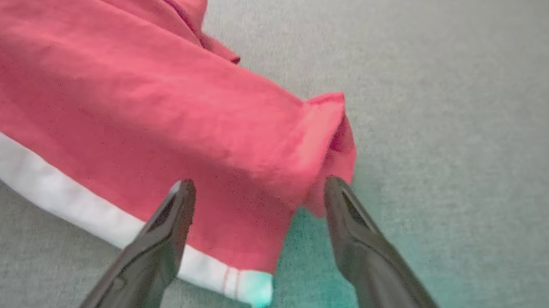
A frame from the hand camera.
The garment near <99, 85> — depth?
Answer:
Estimated at 0.122 m.
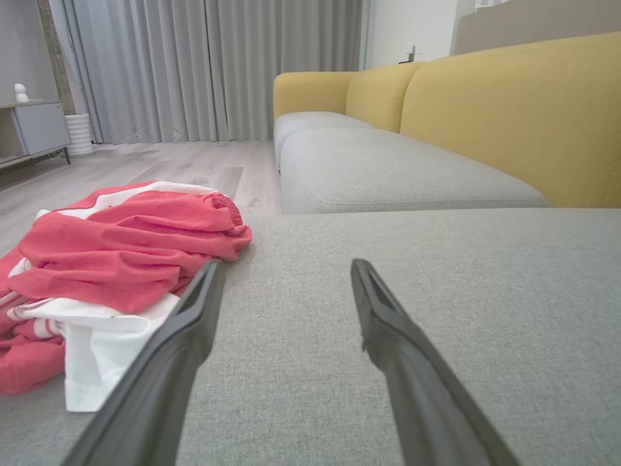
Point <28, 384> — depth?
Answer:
Estimated at 0.174 m.
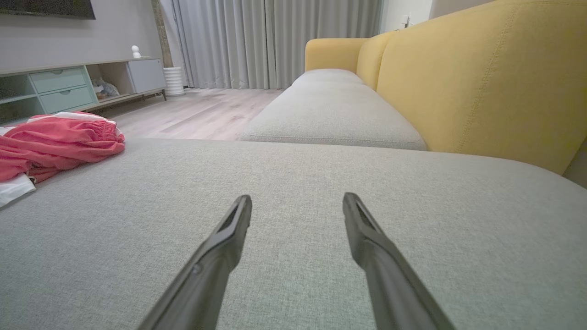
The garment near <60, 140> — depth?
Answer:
Estimated at 0.348 m.
